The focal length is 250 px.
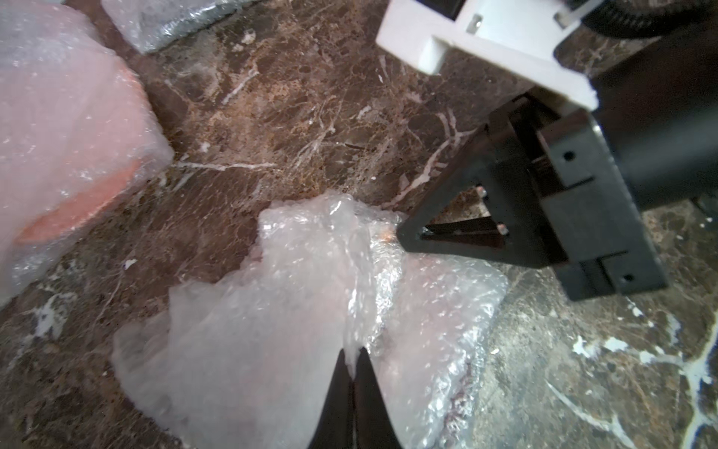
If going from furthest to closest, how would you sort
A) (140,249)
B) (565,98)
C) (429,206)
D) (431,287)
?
(140,249) → (431,287) → (429,206) → (565,98)

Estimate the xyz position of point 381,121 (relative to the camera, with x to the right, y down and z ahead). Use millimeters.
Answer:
(24, -78, 218)

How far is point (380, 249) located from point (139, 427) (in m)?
0.194

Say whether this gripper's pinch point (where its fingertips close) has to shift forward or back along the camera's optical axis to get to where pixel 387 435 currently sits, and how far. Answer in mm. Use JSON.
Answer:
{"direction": "back", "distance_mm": 37}

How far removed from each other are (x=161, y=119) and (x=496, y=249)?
0.276 meters

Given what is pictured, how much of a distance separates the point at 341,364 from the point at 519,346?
15.4 cm

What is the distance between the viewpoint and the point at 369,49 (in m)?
0.236

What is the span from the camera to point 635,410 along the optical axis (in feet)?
0.537

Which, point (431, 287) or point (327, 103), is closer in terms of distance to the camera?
point (431, 287)

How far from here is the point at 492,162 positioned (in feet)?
0.331

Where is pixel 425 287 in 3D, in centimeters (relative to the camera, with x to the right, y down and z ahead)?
(4.4, 3.9, 15.2)

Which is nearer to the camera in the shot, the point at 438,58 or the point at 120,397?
the point at 438,58

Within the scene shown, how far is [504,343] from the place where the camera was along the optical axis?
0.573 feet

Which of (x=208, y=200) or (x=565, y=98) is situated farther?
(x=208, y=200)

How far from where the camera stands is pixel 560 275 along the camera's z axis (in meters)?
0.104

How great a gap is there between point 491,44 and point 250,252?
182 mm

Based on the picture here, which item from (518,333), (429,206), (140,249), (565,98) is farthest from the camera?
(140,249)

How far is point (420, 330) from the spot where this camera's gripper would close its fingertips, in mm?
64

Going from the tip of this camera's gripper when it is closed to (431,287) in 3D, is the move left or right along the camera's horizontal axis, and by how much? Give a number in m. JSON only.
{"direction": "right", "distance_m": 0.047}

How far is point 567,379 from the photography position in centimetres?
16.9

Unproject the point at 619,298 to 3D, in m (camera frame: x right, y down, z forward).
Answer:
(0.191, 0.054, 0.180)

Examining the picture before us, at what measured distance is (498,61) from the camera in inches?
3.47

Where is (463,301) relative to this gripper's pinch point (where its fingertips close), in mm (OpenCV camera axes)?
(64, -5, 51)

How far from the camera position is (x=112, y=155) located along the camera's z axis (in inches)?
6.98

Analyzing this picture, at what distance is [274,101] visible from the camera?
22.5 cm

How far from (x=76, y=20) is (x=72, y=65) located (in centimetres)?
3.3

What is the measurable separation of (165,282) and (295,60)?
0.207 meters
